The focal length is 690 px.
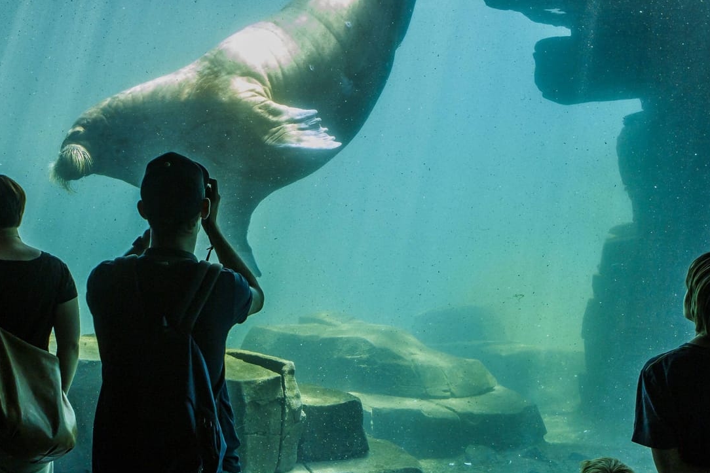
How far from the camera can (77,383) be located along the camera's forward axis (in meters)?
5.15

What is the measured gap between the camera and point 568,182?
38300 millimetres

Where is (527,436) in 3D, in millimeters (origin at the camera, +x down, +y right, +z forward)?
(3413, 2928, 11867)

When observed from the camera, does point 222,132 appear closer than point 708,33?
Yes

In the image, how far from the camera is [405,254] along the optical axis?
46894 millimetres

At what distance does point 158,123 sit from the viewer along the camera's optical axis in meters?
7.16

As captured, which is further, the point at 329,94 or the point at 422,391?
the point at 422,391

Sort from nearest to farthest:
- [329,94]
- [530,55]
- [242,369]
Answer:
[242,369], [329,94], [530,55]

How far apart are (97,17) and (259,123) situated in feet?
74.7

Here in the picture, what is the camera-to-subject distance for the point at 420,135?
40.4 m

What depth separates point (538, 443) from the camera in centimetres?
1242

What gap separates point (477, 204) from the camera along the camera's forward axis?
138ft

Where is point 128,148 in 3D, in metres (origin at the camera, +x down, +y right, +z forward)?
(-0.95, -2.45, 7.38)

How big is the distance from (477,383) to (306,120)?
696cm

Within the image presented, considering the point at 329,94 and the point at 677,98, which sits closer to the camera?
the point at 329,94

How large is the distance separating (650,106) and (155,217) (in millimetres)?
15416

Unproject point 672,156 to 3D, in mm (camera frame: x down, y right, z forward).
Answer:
(-2128, 8485, 19137)

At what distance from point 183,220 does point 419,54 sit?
3048 cm

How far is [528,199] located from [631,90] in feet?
91.8

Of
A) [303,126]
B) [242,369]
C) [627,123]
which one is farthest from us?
[627,123]

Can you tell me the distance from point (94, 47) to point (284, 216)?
20.8m

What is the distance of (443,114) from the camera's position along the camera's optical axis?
37397 mm

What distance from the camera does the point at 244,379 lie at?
4.92 metres
